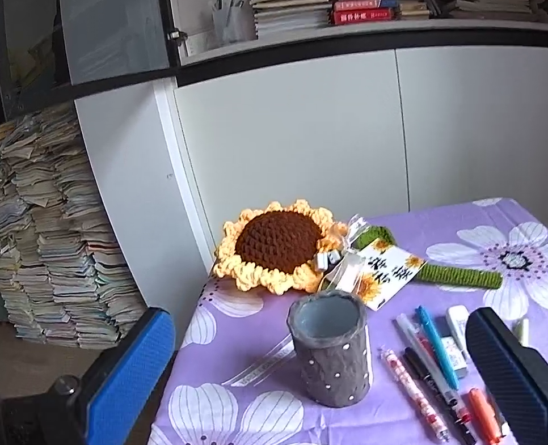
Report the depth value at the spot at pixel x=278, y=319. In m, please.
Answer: 0.449 metres
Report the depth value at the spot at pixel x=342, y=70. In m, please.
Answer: 0.712 metres
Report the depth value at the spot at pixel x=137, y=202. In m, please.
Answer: 0.827 metres
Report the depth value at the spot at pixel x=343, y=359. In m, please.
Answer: 0.268 metres
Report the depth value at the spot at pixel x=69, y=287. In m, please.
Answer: 1.106 metres
